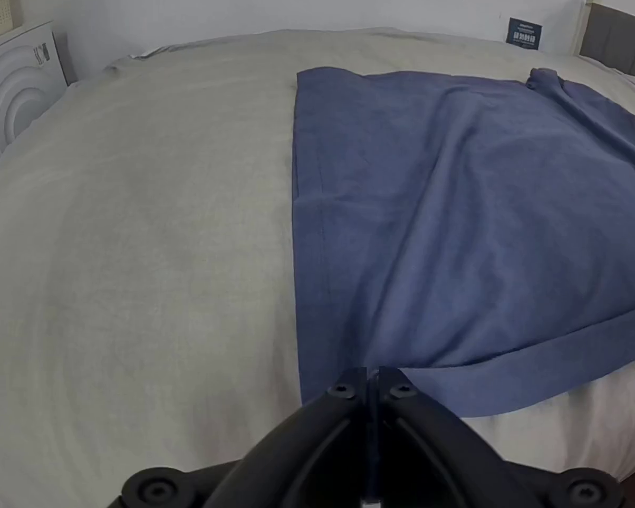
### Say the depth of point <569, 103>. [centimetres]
roughly 32.1 cm

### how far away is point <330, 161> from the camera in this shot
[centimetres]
roughly 25.4 cm

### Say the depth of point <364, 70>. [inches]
roughly 16.7 in

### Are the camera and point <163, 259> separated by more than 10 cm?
yes

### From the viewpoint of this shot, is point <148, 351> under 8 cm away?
no

